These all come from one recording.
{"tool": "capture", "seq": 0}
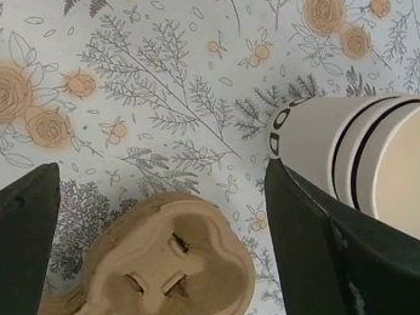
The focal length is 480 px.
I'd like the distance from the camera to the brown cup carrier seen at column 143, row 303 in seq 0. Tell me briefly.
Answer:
Close to 35.7 centimeters.
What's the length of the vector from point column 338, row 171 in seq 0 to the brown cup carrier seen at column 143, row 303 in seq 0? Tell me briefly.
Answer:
17.2 centimeters or so.
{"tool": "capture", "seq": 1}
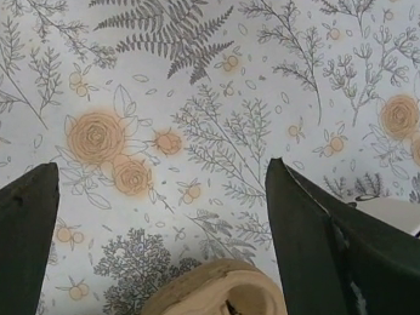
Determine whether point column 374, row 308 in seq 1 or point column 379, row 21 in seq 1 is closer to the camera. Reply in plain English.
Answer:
Point column 374, row 308 in seq 1, by the look of it.
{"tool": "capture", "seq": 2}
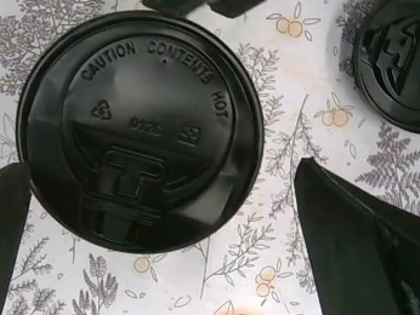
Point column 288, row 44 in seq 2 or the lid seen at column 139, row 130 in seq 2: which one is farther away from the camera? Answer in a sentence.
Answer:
It's point column 288, row 44 in seq 2.
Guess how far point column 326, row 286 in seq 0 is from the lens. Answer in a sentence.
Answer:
That's 9.9 centimeters.
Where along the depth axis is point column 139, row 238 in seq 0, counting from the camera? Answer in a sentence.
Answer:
It's 30.4 centimeters away.
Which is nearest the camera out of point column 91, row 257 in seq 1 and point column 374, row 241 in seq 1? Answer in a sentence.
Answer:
Point column 374, row 241 in seq 1 is closest.
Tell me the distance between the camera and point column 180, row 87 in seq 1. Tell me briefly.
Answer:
Roughly 37.3 centimeters from the viewpoint.
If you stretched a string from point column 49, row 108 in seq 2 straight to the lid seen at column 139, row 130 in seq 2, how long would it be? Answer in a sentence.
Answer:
It comes to 3.2 centimeters.
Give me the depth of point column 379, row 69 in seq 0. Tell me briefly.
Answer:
Depth: 42.7 centimeters.
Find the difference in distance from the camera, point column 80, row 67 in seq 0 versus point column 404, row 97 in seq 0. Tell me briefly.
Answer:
by 4.7 centimeters
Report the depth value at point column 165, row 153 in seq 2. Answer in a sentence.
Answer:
It's 16.4 centimeters away.
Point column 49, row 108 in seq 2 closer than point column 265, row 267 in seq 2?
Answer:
yes
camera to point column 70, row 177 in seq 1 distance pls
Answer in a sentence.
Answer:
Point column 70, row 177 in seq 1 sits about 35.8 centimeters away.
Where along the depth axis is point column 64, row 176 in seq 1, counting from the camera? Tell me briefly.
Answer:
Maybe 35.6 centimeters.
